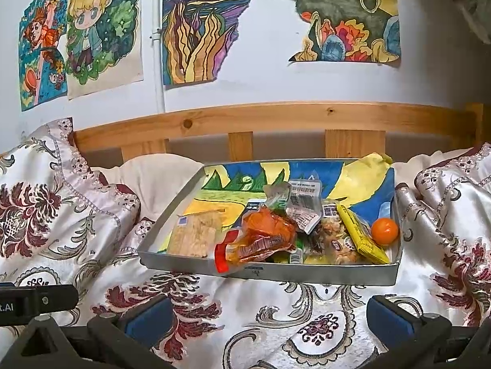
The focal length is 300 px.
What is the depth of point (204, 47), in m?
0.557
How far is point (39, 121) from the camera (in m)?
0.668
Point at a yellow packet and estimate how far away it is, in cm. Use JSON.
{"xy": [367, 248], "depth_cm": 30.8}
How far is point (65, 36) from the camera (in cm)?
55.7
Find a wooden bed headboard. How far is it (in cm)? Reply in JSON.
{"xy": [354, 128], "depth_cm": 52.6}
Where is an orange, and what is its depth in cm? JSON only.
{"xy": [383, 230], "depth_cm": 33.3}
